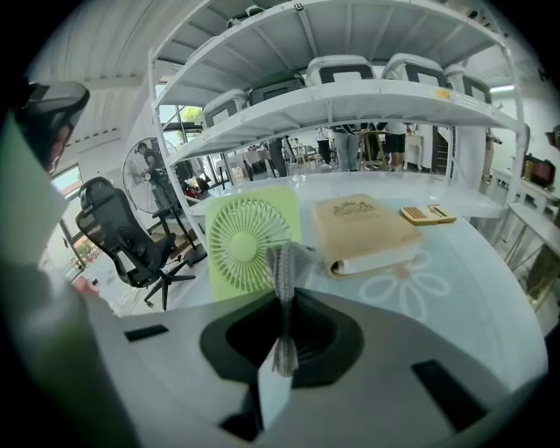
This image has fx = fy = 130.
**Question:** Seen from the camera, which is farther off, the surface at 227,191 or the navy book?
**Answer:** This photo doesn't show any navy book.

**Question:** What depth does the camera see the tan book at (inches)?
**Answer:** Looks like 7.8 inches.

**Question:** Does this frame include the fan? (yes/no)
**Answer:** yes

